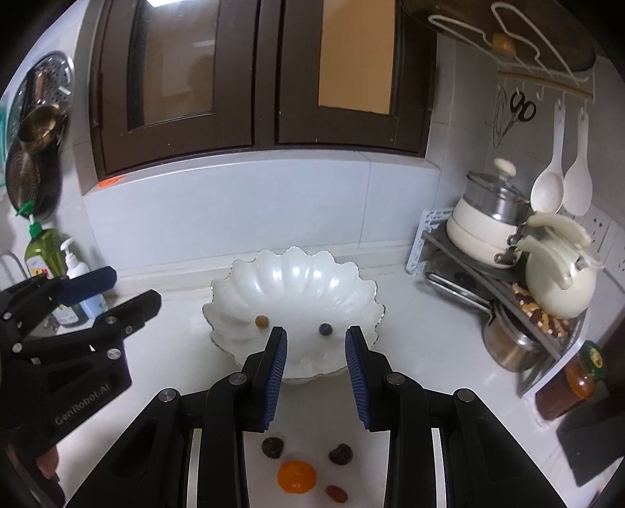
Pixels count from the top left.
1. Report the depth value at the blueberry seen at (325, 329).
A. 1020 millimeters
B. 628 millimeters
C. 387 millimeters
C
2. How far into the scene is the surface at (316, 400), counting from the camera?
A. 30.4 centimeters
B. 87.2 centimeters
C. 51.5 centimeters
A
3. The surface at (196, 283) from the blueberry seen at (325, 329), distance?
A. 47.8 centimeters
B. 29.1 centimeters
B
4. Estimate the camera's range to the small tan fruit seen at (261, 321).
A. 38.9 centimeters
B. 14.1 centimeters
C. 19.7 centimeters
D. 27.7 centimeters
A
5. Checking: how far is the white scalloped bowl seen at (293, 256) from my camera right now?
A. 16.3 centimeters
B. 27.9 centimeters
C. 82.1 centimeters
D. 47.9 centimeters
D
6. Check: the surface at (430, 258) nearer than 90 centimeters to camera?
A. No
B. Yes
B
